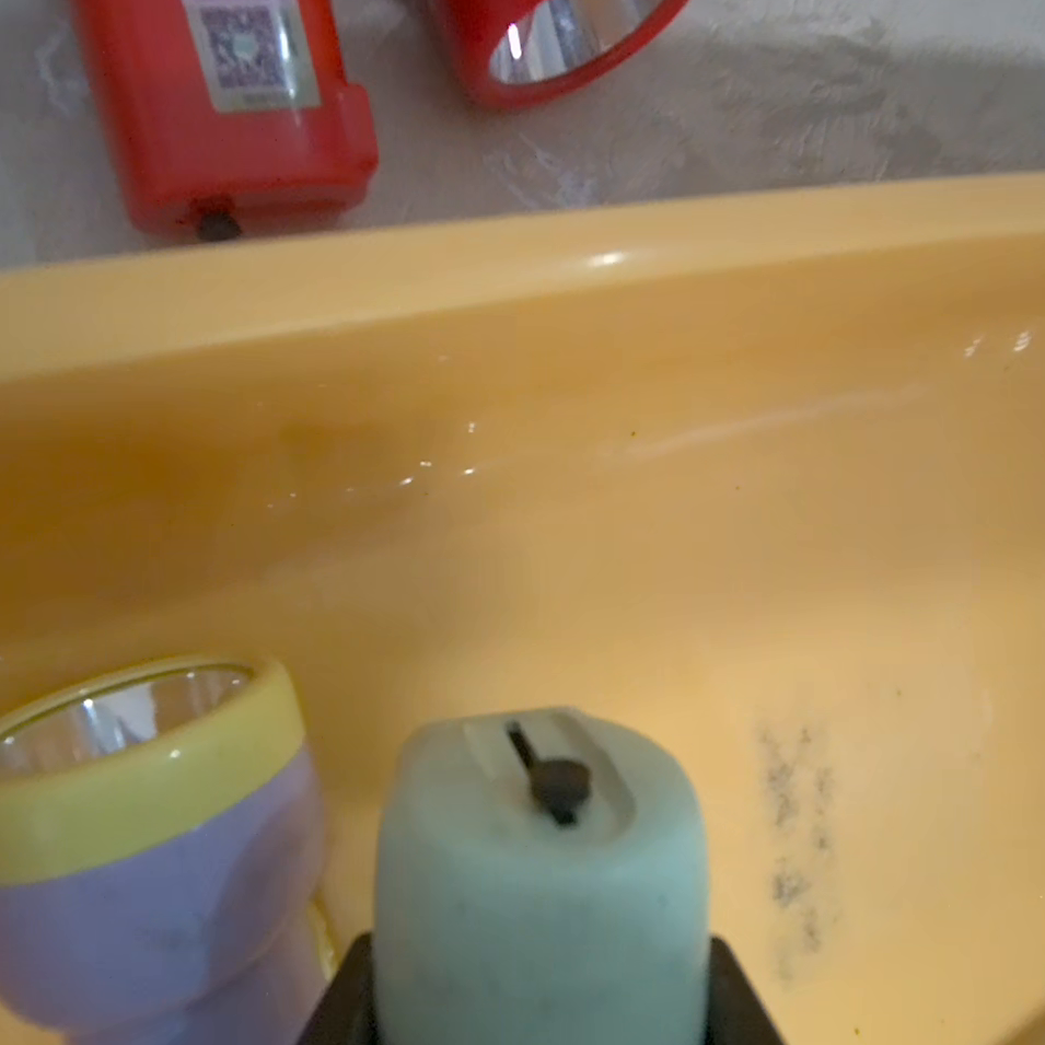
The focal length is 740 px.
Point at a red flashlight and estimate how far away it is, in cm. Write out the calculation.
Pixel: (240, 127)
Endpoints: (96, 96), (337, 35)
Size in the image = √((337 - 96)² + (96 - 35)²) = 249 px
Actual size ≈ 3.7 cm
Distance from the camera = focal length × actual size / size in the image = 740 × 3.7 / 249 = 11.0 cm
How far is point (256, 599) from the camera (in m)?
0.128
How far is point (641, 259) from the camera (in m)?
0.076
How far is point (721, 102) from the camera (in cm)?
16.2
